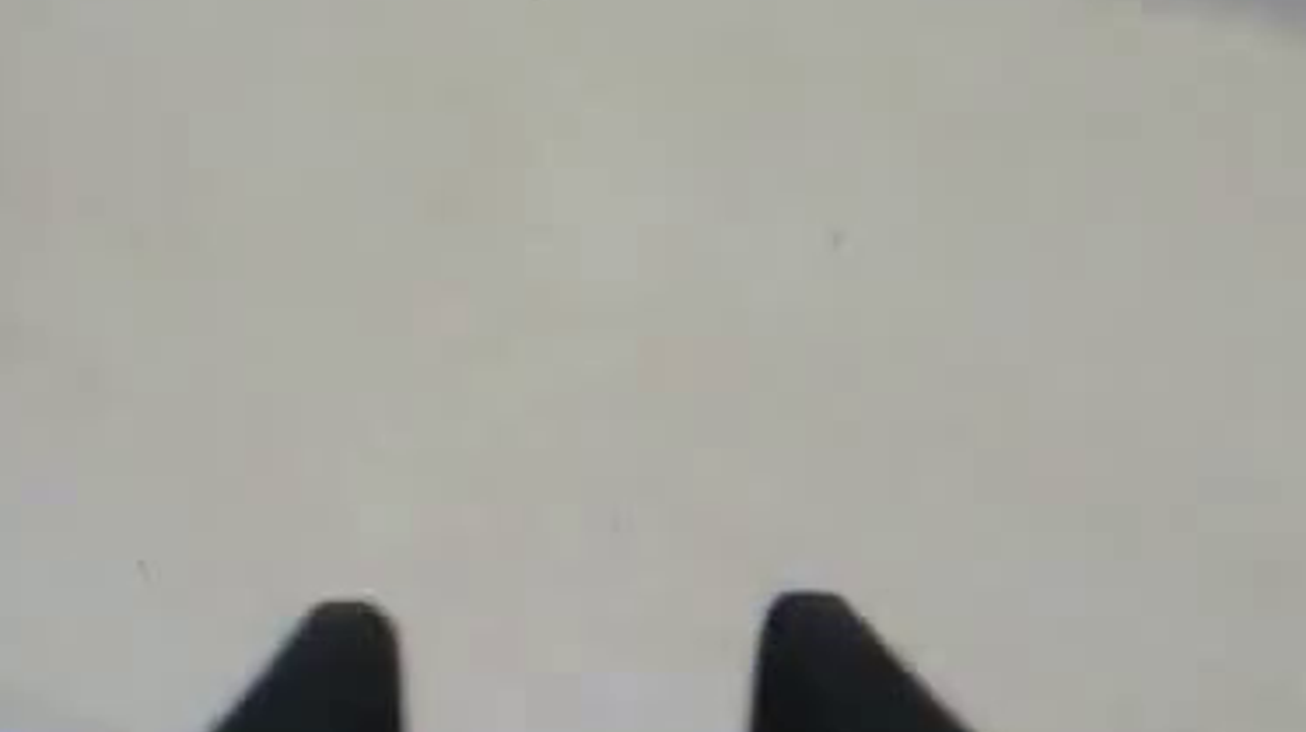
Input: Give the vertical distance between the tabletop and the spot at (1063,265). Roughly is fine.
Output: 0 inches
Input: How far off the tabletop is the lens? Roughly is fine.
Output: 14 inches
